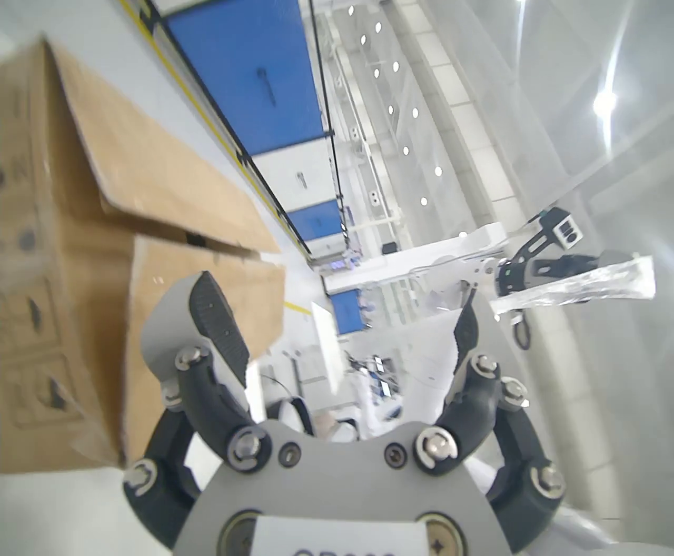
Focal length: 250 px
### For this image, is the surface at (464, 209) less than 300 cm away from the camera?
no

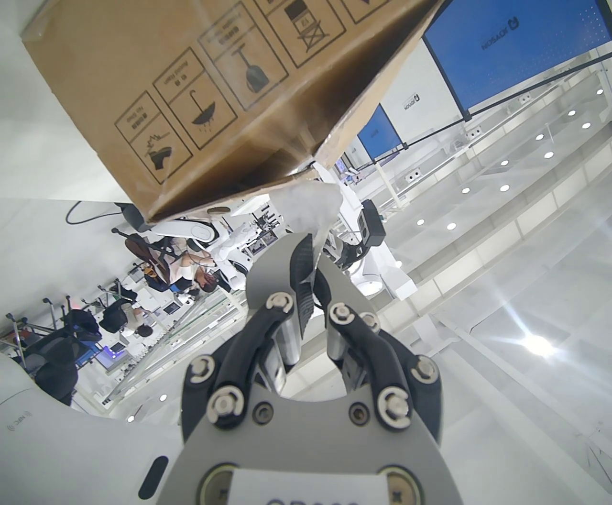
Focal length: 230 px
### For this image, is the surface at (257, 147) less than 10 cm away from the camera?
no

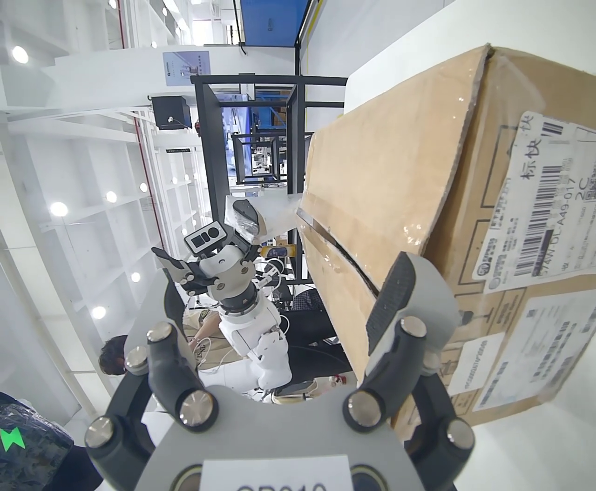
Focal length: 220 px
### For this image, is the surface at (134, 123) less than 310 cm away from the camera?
no

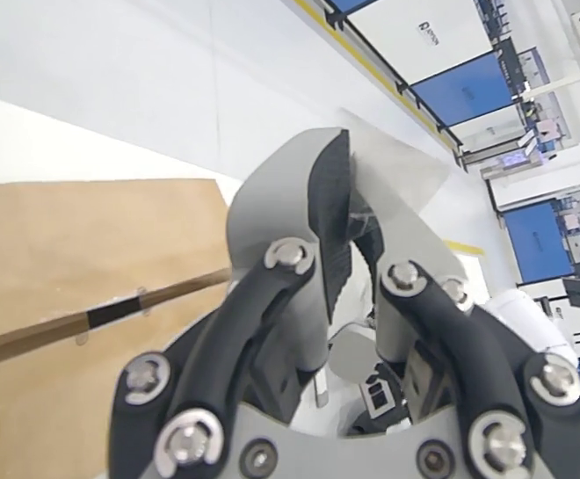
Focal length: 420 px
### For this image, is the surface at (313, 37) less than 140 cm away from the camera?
no

